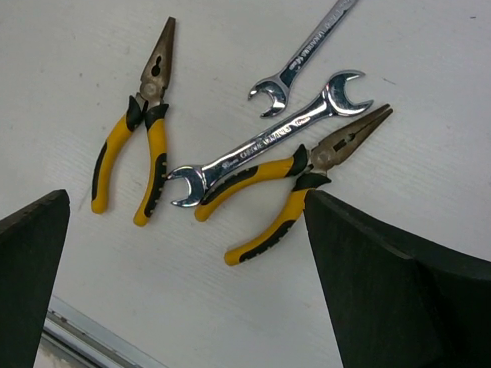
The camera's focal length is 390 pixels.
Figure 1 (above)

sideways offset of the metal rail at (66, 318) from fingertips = left: 10 cm
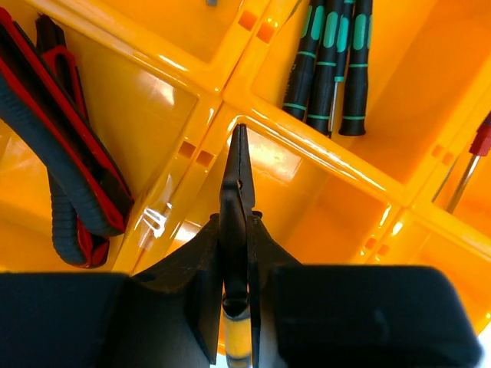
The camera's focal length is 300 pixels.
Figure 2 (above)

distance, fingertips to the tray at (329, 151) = 6 cm
